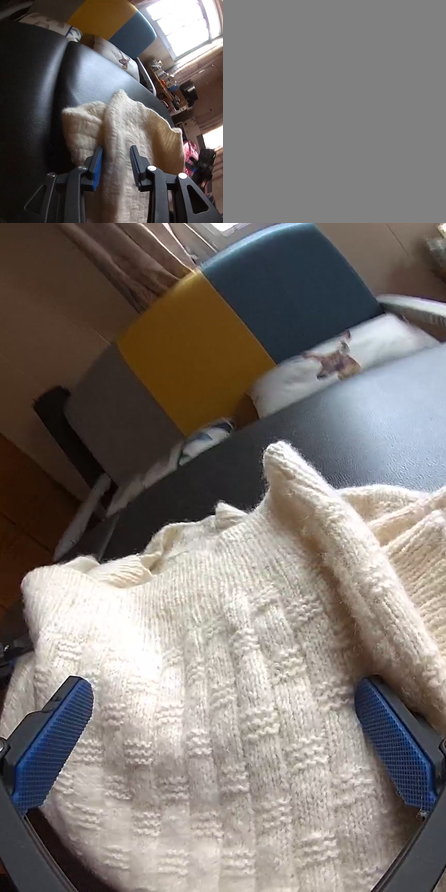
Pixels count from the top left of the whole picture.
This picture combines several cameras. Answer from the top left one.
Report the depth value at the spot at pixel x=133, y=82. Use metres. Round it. 0.48
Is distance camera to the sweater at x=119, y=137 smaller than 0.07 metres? no
